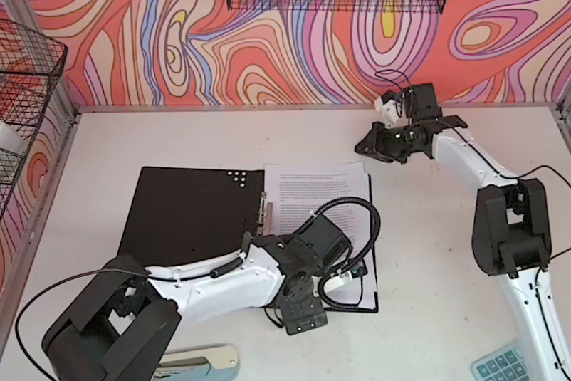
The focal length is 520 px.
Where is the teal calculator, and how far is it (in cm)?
(502, 374), 83.4 cm
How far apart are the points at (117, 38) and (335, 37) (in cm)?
47.5
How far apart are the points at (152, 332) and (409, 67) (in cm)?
91.6
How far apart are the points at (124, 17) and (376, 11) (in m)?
0.531
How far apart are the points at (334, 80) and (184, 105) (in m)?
0.367
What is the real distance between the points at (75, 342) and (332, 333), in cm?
50.5
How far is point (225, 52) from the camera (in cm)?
116.1
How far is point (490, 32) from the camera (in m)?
1.144
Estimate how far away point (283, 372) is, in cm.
84.6
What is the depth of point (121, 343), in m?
0.462
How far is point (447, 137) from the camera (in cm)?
87.0
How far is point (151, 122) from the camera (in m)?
1.253
